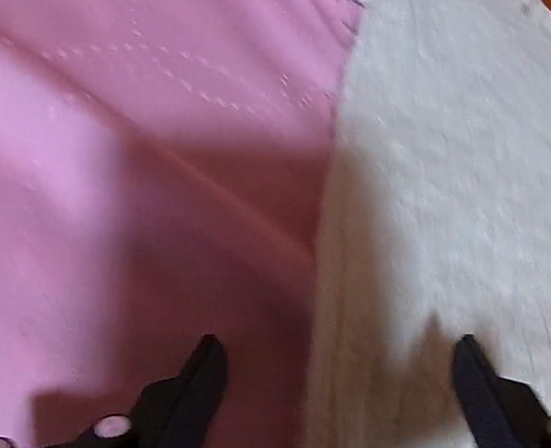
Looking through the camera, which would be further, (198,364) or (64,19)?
(64,19)

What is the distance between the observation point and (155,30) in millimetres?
174

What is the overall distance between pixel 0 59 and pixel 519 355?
0.765ft

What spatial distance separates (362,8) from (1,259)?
21.7 cm

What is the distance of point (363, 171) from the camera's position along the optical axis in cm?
15.9

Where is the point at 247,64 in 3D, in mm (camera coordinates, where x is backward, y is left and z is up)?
(-184, 14, 71)

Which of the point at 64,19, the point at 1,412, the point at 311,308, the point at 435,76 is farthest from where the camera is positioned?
the point at 435,76

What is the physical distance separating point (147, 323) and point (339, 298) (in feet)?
0.194

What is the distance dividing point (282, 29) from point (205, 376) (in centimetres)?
17.3

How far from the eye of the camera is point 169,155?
0.466 ft

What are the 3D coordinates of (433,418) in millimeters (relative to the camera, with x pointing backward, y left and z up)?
(-122, -49, -63)

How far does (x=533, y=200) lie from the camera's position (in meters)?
0.193

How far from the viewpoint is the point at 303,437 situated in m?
0.114

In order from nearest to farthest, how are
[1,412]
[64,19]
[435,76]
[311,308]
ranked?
[1,412] → [311,308] → [64,19] → [435,76]

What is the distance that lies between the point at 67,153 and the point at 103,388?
0.075m

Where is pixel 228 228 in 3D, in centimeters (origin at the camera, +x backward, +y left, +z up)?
(-13.9, 1.5, -0.1)

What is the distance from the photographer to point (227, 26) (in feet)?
0.630

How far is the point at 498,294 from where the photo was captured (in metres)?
0.156

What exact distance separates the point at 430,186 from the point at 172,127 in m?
0.104

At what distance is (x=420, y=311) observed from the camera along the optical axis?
139 mm

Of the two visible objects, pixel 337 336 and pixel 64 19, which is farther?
pixel 64 19

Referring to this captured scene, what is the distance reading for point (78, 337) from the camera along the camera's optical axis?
113mm

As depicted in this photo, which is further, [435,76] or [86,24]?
[435,76]
